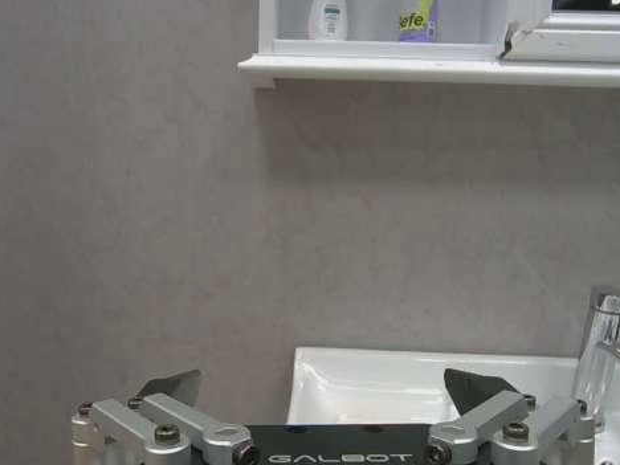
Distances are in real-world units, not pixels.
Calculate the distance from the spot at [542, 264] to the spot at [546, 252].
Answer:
1.8 cm.
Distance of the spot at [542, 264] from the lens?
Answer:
74.5 cm.
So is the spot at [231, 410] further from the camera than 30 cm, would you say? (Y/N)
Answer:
Y.
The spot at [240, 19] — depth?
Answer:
71.1 cm.
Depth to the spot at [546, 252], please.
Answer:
74.3 cm.
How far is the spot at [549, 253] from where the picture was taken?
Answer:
74.3 cm.
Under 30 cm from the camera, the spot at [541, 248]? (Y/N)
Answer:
N.
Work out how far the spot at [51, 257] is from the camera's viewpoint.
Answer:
76.5 cm.
